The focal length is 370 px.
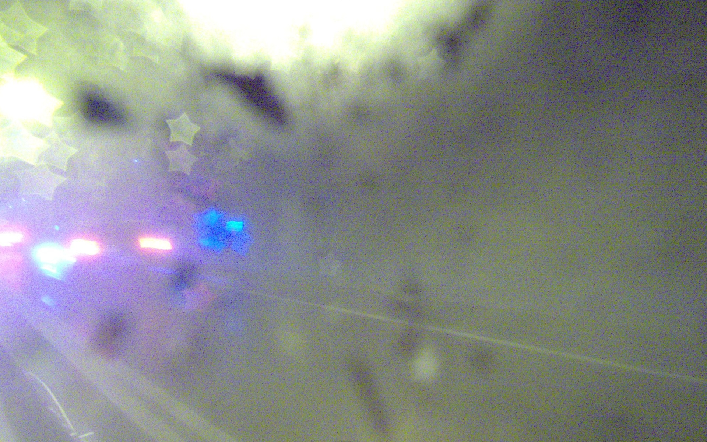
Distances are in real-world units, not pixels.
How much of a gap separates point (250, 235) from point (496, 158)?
7.42 m

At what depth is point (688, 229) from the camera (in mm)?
4734

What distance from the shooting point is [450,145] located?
269 inches

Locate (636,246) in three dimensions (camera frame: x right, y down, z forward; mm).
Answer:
(3973, 364, 5052)

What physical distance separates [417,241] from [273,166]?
4988 mm

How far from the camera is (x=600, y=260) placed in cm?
530

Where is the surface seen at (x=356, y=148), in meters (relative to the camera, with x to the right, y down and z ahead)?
(0.21, -1.57, 8.30)

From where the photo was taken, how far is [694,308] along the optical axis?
4.58 meters

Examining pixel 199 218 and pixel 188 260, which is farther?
pixel 199 218

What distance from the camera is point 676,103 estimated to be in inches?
188

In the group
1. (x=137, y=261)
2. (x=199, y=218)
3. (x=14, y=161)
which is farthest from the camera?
(x=14, y=161)

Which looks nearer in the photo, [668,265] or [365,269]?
[668,265]

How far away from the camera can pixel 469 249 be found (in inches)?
261

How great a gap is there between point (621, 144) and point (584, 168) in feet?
1.72

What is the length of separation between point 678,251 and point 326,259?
6.33m

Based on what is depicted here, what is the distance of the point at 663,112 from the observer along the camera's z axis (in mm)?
4881

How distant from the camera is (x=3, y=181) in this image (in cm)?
2788

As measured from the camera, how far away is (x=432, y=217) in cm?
715

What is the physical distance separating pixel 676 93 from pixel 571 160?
55.0 inches

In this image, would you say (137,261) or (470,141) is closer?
(470,141)

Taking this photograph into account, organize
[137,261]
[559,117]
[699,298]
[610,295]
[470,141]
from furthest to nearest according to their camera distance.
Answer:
[137,261] → [470,141] → [559,117] → [610,295] → [699,298]

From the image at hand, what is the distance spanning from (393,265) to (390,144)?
245 centimetres

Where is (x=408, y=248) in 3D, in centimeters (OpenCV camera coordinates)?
(124, 56, 748)
